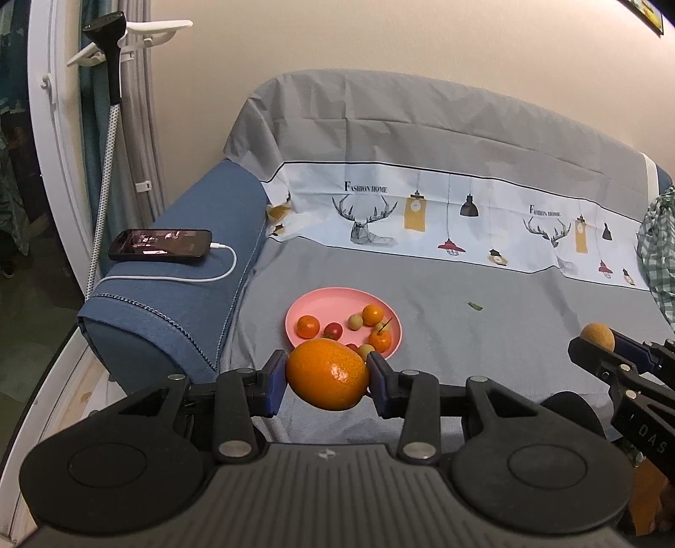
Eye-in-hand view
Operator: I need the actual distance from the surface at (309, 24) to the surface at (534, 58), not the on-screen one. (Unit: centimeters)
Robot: about 79 centimeters
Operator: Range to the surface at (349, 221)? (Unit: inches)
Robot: about 34 inches
